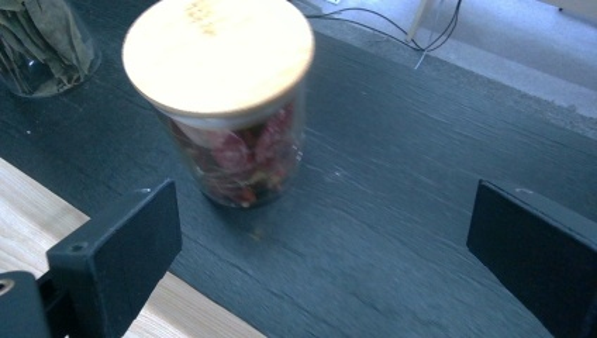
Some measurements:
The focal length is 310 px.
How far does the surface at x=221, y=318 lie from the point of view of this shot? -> Roughly 32.0 cm.
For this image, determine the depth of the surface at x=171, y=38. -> Roughly 11.0 cm.
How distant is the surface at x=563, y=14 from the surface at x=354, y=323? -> Roughly 210.8 cm.
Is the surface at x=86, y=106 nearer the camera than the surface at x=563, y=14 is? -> Yep.
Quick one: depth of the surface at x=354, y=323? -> Roughly 13.6 cm.
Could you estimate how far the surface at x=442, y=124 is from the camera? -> Roughly 19.1 cm.
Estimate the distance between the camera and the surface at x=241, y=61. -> Roughly 10.5 cm.
